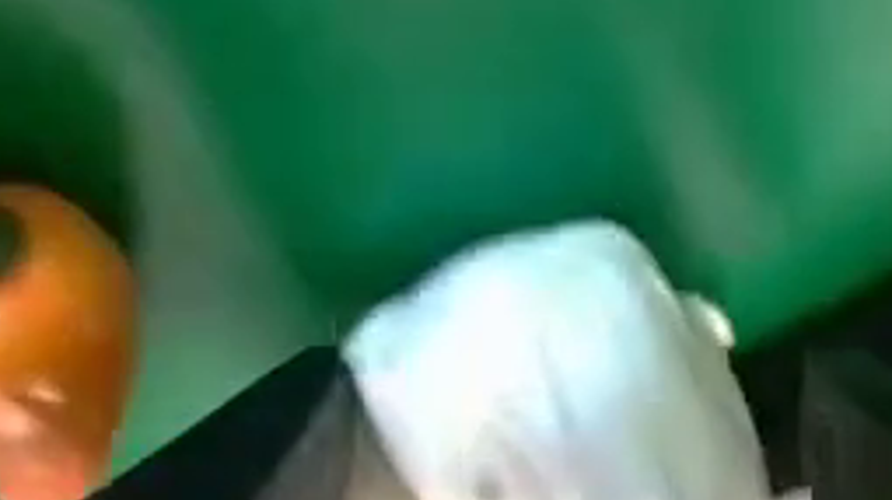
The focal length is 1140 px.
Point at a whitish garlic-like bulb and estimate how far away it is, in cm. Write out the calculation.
Position in the image: (557, 421)
Endpoints: (412, 492), (730, 365)
Size in pixels = √((730 - 412)² + (492 - 365)²) = 342 px
Actual size ≈ 3.0 cm
Distance = focal length · actual size / size in pixels = 1140 · 3.0 / 342 = 10.0 cm
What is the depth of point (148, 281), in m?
0.098
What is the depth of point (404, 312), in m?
0.098
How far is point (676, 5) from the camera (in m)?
0.075
